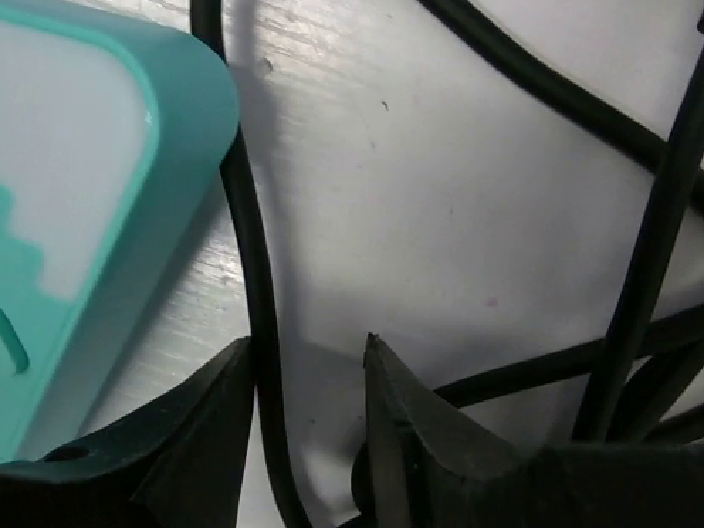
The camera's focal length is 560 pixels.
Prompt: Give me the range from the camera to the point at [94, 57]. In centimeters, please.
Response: Approx. 9.2cm

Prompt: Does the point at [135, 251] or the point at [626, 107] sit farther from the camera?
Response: The point at [626, 107]

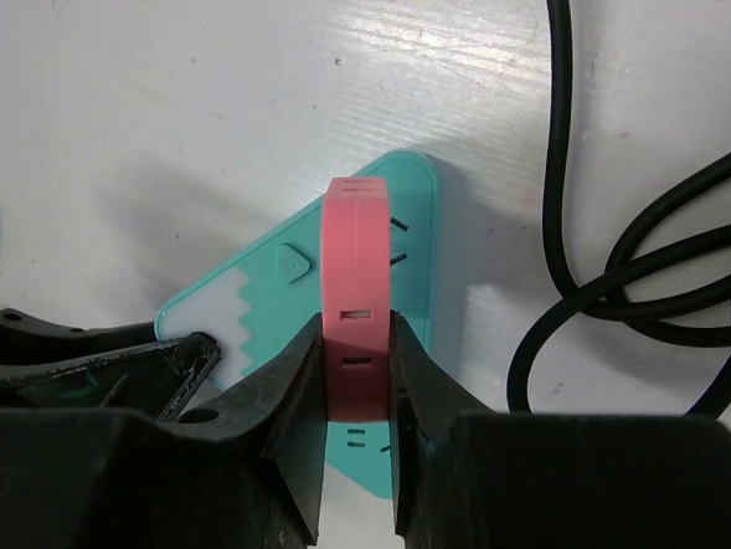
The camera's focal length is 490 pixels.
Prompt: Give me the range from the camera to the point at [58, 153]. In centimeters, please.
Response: Approx. 32.7cm

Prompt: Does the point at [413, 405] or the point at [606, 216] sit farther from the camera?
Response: The point at [606, 216]

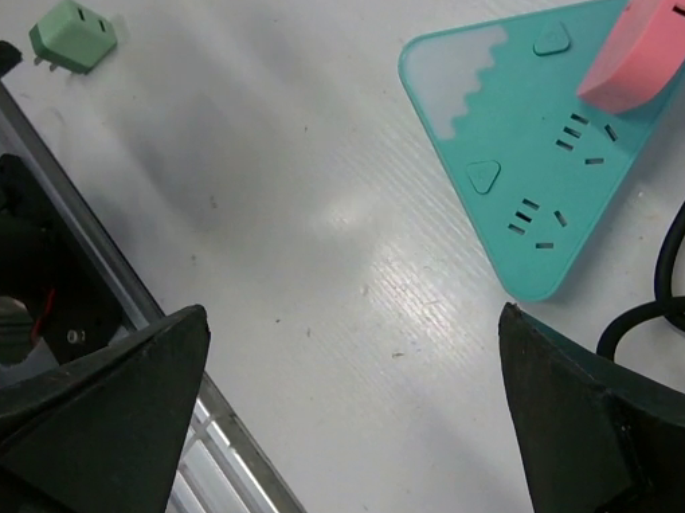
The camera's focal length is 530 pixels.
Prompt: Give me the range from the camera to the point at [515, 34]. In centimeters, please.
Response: Approx. 23.0cm

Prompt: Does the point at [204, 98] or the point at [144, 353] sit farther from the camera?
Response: The point at [204, 98]

